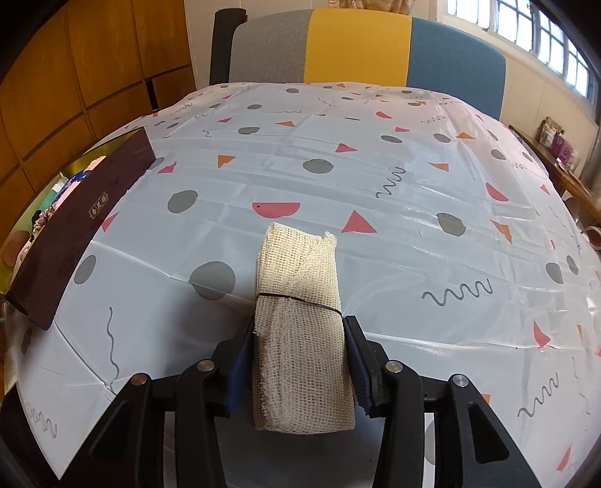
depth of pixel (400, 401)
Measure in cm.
5.9 cm.
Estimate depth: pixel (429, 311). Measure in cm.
12.5 cm.
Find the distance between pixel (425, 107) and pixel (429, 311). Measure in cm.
46.2 cm.
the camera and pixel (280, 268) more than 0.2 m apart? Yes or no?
No.
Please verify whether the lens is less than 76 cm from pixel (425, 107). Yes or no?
Yes.
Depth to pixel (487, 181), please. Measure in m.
0.211 m.
